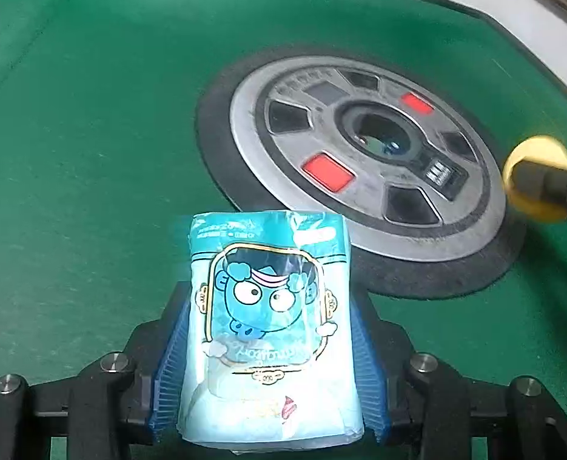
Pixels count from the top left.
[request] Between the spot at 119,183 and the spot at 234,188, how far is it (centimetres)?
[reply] That's roughly 5.6 centimetres.
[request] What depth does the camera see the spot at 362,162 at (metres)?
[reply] About 0.207 metres.
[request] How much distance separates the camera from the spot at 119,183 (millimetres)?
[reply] I'd say 163 millimetres.
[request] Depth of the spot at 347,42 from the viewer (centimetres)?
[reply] 31.1 centimetres.
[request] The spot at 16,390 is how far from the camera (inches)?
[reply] I'd estimate 2.4 inches.
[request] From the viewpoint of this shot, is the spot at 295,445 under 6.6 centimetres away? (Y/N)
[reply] N
